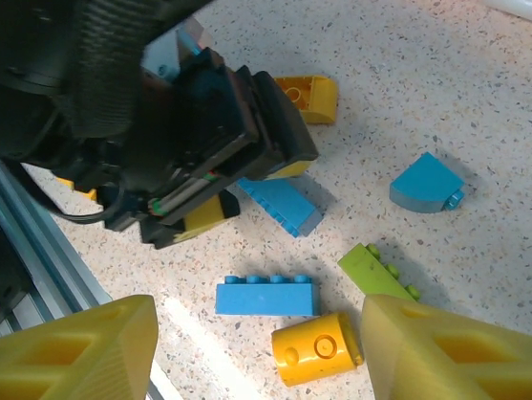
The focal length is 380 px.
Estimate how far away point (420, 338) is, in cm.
6.7
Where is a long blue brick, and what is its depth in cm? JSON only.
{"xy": [265, 294], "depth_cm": 23.5}
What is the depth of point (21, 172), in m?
0.155
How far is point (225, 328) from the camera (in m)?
0.266
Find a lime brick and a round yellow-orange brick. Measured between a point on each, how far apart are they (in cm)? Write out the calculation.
Lime brick: pixel (375, 272), depth ≈ 21.8 cm
Round yellow-orange brick: pixel (316, 349), depth ≈ 21.5 cm
Gap in the image plane ≈ 5.6 cm
Depth gap = 21.8 − 21.5 = 0.3 cm
Distance = √(gap in the image plane² + depth gap²) = √(5.6² + 0.3²) = 5.6 cm
